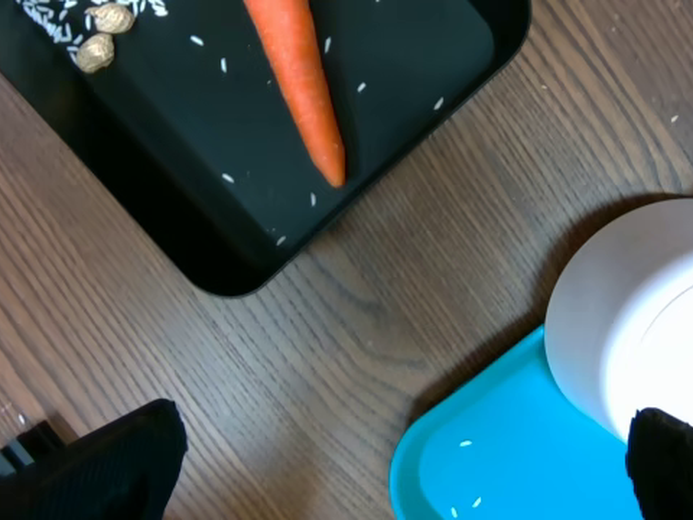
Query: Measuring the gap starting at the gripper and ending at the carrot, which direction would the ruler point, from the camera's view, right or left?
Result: left
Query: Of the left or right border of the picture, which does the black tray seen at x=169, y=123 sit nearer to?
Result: left
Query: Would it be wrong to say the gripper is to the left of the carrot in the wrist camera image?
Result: yes
